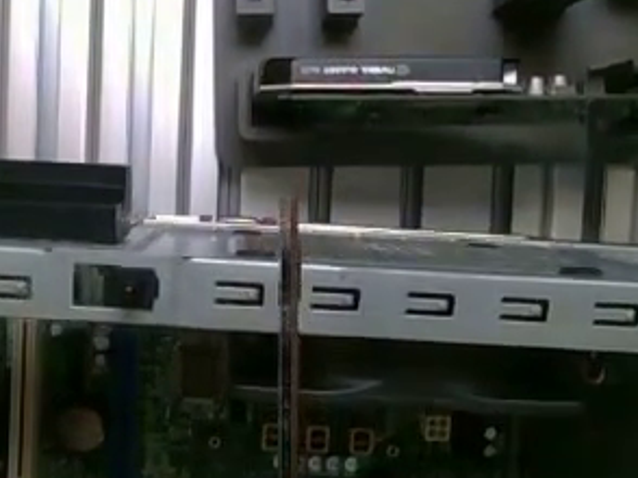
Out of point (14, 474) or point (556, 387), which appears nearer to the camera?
point (556, 387)

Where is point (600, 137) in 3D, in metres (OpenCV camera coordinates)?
(0.116, -0.042, 0.371)

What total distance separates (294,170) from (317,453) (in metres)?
0.118

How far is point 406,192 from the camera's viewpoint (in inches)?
14.60

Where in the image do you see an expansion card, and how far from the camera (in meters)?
(402, 79), 0.290 meters

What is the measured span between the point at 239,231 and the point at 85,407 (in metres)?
0.107

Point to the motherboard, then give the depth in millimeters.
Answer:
(183, 448), 354 millimeters

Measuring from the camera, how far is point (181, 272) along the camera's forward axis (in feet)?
0.635

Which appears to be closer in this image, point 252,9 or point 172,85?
point 252,9

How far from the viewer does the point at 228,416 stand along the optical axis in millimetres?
355

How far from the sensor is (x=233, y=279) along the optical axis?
0.195 metres

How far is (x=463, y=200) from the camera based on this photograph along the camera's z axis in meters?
0.375

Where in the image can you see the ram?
(291,385)

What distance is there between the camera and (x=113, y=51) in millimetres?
351

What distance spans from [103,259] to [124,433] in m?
0.178

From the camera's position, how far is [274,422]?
1.153ft

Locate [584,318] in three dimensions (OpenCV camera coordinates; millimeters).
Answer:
(61, 18, 205)

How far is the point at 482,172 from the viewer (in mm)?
375

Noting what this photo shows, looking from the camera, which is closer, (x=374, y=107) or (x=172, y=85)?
(x=374, y=107)

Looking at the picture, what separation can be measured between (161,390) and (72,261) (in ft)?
0.560
